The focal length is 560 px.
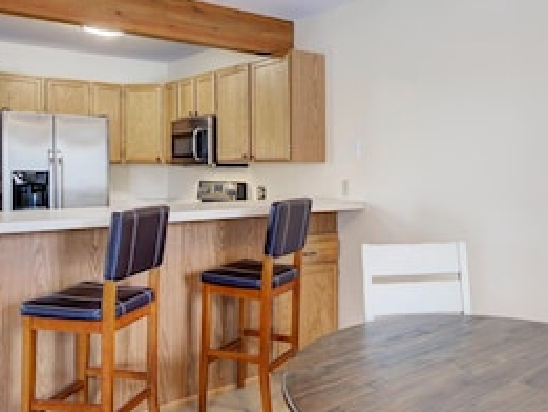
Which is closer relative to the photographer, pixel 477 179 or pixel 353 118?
pixel 477 179

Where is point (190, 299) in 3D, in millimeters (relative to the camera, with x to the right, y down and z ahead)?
(-428, 501, 3106)

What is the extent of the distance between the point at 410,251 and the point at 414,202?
125 centimetres

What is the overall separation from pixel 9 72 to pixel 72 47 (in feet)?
1.78

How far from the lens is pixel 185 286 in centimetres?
309

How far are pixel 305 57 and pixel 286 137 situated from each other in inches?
22.2

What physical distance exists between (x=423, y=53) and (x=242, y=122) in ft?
5.23

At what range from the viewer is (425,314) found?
1830 mm

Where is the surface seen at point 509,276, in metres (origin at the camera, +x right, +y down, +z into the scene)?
(1.19, 0.35, 2.67)

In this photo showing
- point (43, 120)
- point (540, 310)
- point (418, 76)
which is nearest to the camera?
point (540, 310)

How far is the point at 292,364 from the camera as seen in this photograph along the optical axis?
4.56ft

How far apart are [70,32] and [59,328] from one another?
2.98 meters

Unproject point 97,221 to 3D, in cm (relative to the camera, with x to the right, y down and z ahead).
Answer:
(-76, 6, 260)

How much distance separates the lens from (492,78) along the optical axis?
2.72 m

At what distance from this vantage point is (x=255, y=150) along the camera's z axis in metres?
4.12

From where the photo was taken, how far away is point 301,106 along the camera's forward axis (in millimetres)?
3766

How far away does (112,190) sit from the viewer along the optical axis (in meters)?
5.79

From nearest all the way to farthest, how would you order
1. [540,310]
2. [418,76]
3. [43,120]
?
[540,310] → [418,76] → [43,120]

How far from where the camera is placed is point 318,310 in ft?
11.8

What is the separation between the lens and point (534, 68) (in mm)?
2525

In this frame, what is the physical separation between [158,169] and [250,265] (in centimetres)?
304

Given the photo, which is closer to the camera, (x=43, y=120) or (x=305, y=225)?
(x=305, y=225)

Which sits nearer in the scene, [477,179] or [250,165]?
[477,179]
